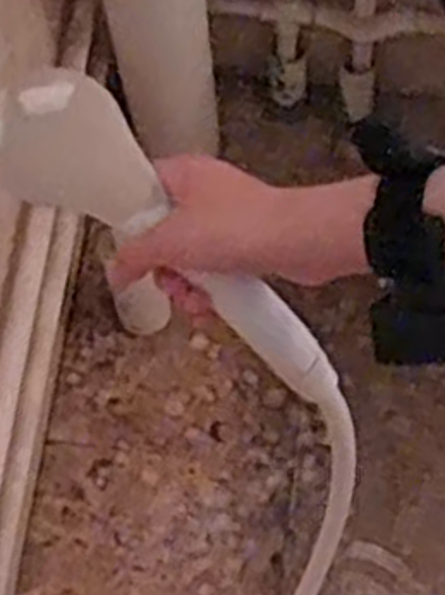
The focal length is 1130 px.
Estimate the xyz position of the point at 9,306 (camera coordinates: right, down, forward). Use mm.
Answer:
(-204, 10, 1117)

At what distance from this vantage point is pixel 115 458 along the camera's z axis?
1423mm

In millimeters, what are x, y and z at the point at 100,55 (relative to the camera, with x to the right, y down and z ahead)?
(-138, -278, 1326)

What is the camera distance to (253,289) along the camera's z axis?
56.0 cm

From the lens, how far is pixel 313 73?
152.5cm

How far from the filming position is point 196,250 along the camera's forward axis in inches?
20.57

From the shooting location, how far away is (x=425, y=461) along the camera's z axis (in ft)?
4.590

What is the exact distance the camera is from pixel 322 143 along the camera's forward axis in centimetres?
162.5

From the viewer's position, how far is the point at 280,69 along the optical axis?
1534 mm

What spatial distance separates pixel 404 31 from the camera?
4.684 feet

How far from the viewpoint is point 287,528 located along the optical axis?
1387 mm

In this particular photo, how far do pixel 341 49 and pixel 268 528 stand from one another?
62.7cm

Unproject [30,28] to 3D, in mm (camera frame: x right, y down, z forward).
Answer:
(-197, -278, 1198)
